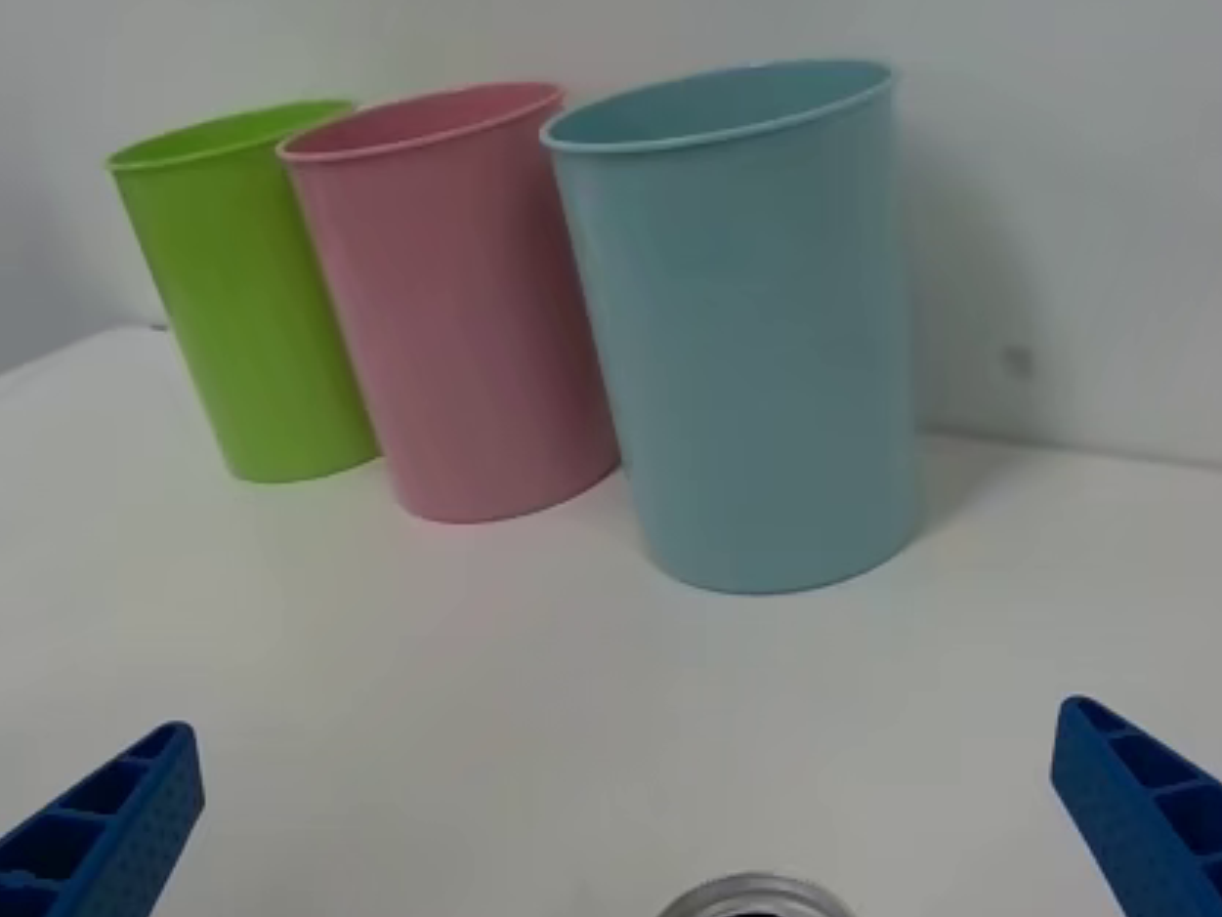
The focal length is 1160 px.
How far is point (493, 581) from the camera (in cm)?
60.4
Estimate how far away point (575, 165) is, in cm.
49.1
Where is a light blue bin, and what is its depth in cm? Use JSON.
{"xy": [742, 282], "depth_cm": 48.3}
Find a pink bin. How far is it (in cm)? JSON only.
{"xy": [449, 270], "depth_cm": 60.4}
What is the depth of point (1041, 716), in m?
0.441
